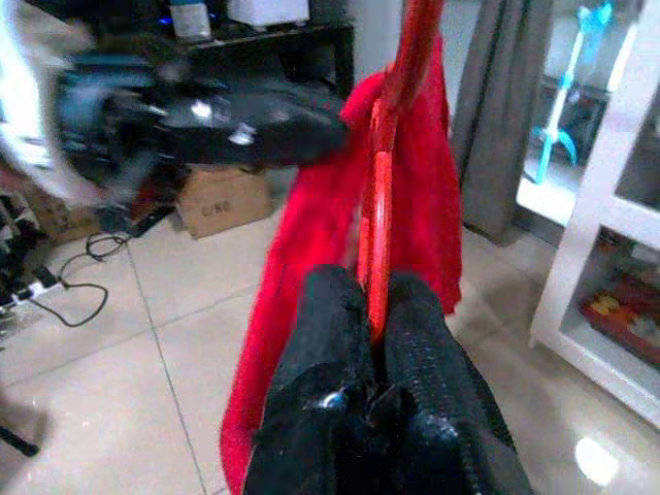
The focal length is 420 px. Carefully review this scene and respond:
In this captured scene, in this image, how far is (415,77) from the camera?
0.082m

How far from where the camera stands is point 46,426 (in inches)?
38.85

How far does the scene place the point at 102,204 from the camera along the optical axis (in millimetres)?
177

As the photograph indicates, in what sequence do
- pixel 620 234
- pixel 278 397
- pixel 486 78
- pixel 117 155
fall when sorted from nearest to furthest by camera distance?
1. pixel 278 397
2. pixel 117 155
3. pixel 620 234
4. pixel 486 78

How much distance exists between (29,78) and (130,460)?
0.977 m

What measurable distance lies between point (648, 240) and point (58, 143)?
91.1 centimetres

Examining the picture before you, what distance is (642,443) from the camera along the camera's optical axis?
0.847 meters

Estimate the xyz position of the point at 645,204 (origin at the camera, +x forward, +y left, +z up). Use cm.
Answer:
(77.6, -60.0, 7.4)

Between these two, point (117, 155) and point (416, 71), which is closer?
point (416, 71)

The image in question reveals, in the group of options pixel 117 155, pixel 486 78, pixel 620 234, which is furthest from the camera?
pixel 486 78

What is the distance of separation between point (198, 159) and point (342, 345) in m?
0.131

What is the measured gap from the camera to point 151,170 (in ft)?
0.552

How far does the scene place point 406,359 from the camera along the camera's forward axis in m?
0.064

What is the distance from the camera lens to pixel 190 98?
16.6 centimetres

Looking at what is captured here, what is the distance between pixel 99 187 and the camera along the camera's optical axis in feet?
0.554

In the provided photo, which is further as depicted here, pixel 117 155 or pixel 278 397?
pixel 117 155

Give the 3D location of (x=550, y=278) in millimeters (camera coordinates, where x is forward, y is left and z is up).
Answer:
(909, -491, -77)

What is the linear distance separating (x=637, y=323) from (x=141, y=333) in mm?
1275

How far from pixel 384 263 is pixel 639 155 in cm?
88.9

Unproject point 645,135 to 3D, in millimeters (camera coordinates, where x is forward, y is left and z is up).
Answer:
(730, -564, 192)

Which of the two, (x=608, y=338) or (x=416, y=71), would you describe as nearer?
(x=416, y=71)

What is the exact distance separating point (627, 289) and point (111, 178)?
111.8 centimetres

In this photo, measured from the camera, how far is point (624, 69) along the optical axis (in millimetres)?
701
